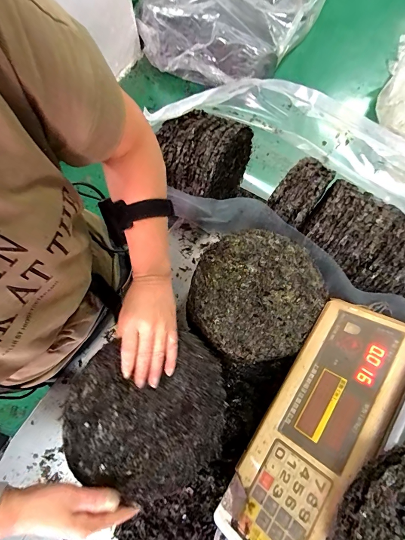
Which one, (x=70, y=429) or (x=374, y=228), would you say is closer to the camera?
(x=70, y=429)

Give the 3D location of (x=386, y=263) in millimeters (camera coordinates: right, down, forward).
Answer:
(299, -11, 489)

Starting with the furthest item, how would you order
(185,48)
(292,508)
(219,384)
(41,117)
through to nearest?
(185,48), (219,384), (292,508), (41,117)

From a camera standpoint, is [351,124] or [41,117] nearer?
[41,117]

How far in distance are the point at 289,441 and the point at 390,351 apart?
166 mm

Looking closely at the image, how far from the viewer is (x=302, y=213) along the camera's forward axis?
0.510 m

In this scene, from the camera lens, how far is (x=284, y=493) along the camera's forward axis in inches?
13.52

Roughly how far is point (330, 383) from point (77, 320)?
13.77 inches

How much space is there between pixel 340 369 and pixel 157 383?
0.766 feet

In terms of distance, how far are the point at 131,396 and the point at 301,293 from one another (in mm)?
283

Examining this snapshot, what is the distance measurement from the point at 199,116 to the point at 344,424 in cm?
54.6

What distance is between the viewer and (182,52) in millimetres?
1360

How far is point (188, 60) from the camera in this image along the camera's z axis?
1392 mm

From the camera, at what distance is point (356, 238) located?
19.48 inches

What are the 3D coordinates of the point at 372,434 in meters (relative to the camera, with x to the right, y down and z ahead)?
(0.185, 0.180, 0.329)

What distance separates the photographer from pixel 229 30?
4.307 feet

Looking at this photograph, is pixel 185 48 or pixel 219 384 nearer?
pixel 219 384

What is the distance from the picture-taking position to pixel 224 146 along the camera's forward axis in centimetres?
52.7

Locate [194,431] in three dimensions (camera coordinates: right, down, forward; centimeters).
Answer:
(-1.1, 21.5, 40.0)

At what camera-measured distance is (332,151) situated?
57.2cm

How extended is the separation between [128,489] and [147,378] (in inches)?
5.12

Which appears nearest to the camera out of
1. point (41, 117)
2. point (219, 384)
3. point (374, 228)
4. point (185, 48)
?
point (41, 117)

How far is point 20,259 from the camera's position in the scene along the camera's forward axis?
234 mm
